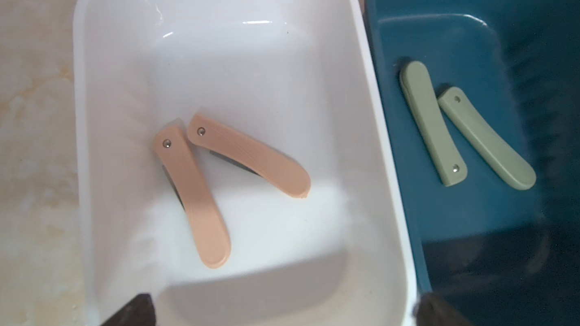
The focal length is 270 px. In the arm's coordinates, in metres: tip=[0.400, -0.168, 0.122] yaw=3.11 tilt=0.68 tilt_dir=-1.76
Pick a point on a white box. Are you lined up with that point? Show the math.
White box: pixel (100, 81)
Spot straight below the gripper: (265, 259)
Error right in the picture ≈ -0.101 m
Error up in the picture ≈ 0.102 m
Picture right, in the arm's axes = (cos(yaw), sin(yaw)) = (cos(3.11), sin(3.11)) = (-1.000, 0.032)
Picture up, in the arm's axes = (-sin(yaw), cos(yaw)) = (-0.032, -1.000)
Move = error right × picture right + error up × picture up = -0.101 × (-1.000, 0.032) + 0.102 × (-0.032, -1.000) = (0.098, -0.105) m
Goal = tip + move = (0.400, -0.168) + (0.098, -0.105) = (0.498, -0.273) m
Distance to move = √(0.098² + (-0.105)²) = 0.144 m
Lined up (within 0.02 m)? 0.144 ≥ 0.02, so no
